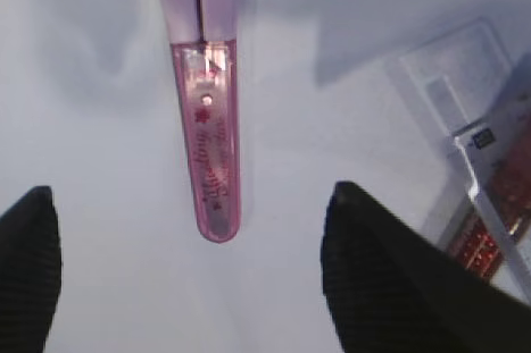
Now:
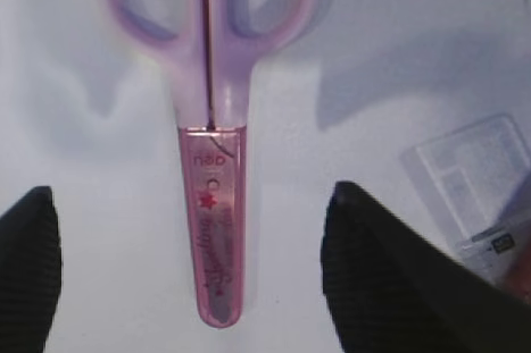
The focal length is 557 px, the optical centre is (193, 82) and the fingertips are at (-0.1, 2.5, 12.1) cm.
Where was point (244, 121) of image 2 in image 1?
[233, 34]
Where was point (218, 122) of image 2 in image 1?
[209, 36]
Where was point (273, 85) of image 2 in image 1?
[260, 5]
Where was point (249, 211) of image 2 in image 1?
[243, 125]
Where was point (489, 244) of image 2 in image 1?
[470, 140]
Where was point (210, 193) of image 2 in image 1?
[204, 108]
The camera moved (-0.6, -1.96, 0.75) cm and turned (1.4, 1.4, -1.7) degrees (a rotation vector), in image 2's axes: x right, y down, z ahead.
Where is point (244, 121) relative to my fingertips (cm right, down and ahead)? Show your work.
Same point in image 1: (233, 34)
Lens distortion: small
Without the rotation = (233, 34) rotated by (-1.4, -1.4, 1.7) degrees = (220, 49)
Disparity in y = 49 - 121 = -72 px
Pixels from centre = 49 - 82 = -33 px
Depth = (focal length * move down - pixels from centre * move ahead) / disparity = (557 * (-1.96) - (-33) * 0.75) / (-72) = (-1091.72 - (-24.75)) / (-72) = -1066.97 / (-72) = 14.8 cm
Right of the camera = (x - centre x) * depth / focal length = (244 - 193) * 14.8 / 557 = 1.4 cm
Down from the camera = (y - centre y) * depth / focal length = (121 - 82) * 14.8 / 557 = 1.0 cm
From the fingertips = (right, down, depth) - fingertips = (1.4, 1.0, 14.8) - (-0.1, 2.5, 12.1) = (1.5, -1.5, 2.7) cm
Between the fingers? no
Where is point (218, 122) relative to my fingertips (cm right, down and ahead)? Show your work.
Same point in image 1: (209, 36)
Lens distortion: small
Without the rotation = (209, 36) rotated by (-1.4, -1.4, 1.7) degrees = (197, 50)
Disparity in y = 50 - 122 = -72 px
Pixels from centre = 50 - 82 = -32 px
Depth = (focal length * move down - pixels from centre * move ahead) / disparity = (557 * (-1.96) - (-32) * 0.75) / (-72) = (-1091.72 - (-24)) / (-72) = -1067.72 / (-72) = 14.8 cm
Right of the camera = (x - centre x) * depth / focal length = (218 - 193) * 14.8 / 557 = 0.7 cm
Down from the camera = (y - centre y) * depth / focal length = (122 - 82) * 14.8 / 557 = 1.1 cm
From the fingertips = (right, down, depth) - fingertips = (0.7, 1.1, 14.8) - (-0.1, 2.5, 12.1) = (0.8, -1.4, 2.7) cm
Between the fingers? no
